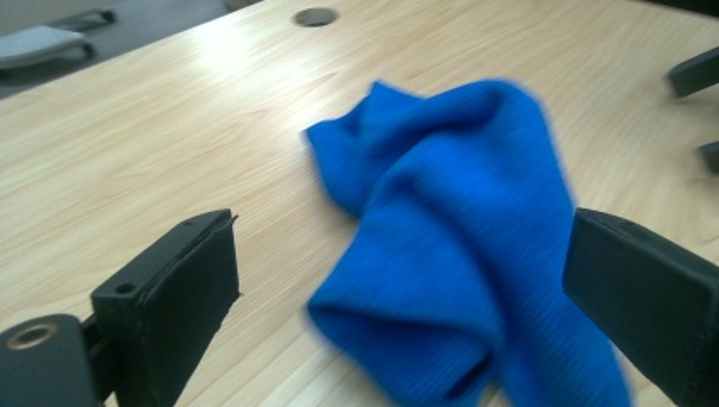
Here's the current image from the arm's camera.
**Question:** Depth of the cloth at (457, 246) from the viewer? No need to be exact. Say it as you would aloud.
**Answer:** fifteen centimetres

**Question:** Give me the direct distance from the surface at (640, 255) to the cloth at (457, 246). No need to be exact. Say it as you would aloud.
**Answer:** eight centimetres

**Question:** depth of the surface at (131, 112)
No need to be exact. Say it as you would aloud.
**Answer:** thirty centimetres

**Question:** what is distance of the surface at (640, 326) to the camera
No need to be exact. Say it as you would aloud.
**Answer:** seven centimetres

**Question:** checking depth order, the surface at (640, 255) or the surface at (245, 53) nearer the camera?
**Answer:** the surface at (640, 255)

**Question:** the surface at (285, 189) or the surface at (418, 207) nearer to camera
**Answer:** the surface at (418, 207)

